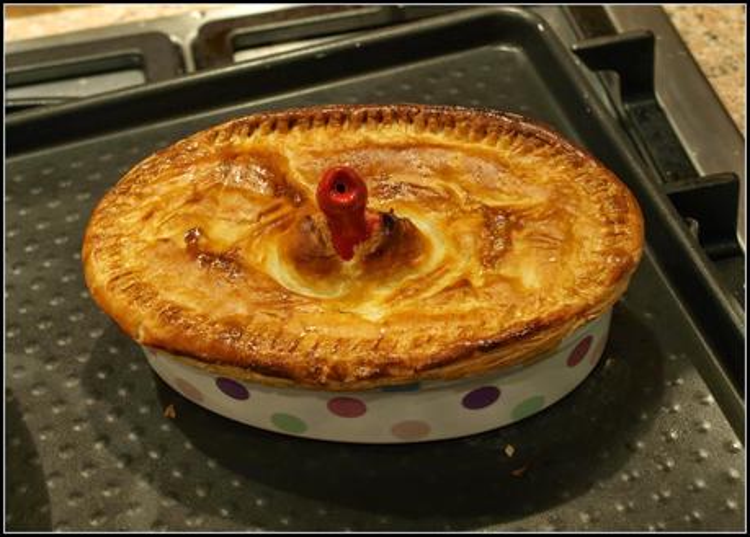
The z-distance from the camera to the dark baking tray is 76.8 centimeters.
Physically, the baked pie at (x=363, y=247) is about 26.8 centimeters in length.
